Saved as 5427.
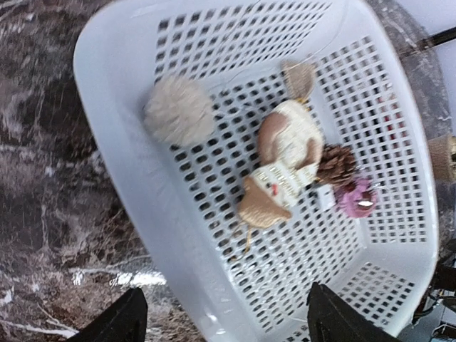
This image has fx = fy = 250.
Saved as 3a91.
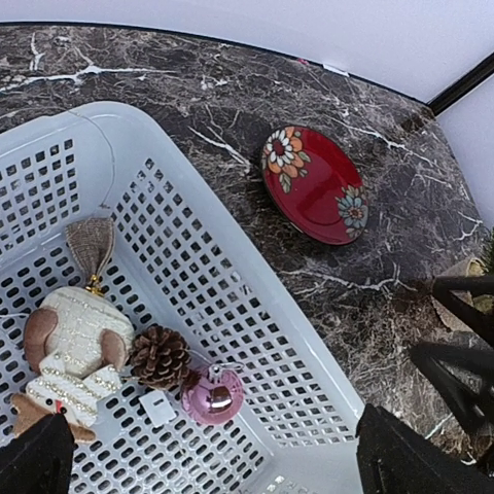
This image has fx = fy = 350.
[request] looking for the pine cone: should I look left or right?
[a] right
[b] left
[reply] b
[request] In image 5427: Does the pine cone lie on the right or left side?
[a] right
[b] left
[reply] a
